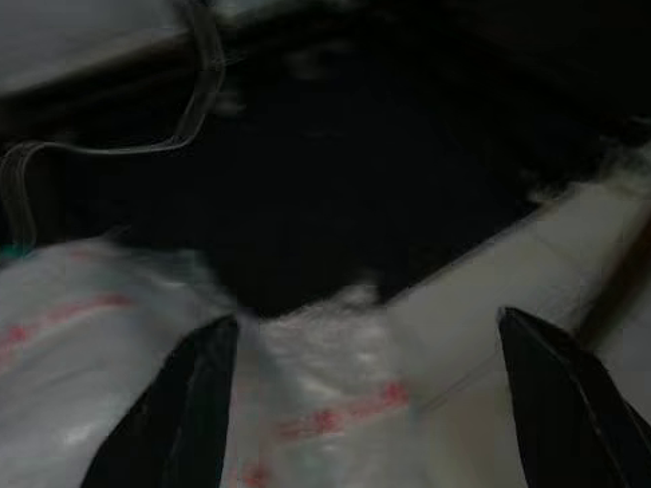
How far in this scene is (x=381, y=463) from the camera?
776 millimetres

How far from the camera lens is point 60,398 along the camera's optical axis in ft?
1.673

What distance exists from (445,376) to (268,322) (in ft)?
0.974

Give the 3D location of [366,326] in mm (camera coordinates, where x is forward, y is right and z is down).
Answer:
(875, 65, 133)

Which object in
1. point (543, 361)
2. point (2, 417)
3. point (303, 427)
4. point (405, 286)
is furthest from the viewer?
point (405, 286)

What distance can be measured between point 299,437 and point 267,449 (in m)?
0.128

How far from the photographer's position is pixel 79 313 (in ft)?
1.933

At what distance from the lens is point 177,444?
74 mm

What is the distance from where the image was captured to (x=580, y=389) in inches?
3.20

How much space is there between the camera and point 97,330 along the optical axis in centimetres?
56.8

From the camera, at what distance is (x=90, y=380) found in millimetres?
523

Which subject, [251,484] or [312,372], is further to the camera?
[312,372]

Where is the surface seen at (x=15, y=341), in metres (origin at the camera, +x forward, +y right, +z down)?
(0.576, -0.330, 0.103)

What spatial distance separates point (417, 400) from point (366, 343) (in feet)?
0.391

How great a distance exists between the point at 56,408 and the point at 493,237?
2.503ft

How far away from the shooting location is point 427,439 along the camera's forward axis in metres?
0.813

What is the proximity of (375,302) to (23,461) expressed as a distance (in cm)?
59.2

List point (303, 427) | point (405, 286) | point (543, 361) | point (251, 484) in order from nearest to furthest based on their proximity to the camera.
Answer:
point (543, 361)
point (251, 484)
point (303, 427)
point (405, 286)

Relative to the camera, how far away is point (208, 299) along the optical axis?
2.490 ft

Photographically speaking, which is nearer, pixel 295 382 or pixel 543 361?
pixel 543 361

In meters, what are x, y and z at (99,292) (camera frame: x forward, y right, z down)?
(0.618, -0.256, 0.056)

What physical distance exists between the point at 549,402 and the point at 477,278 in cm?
91.3

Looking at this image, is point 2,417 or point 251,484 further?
point 251,484
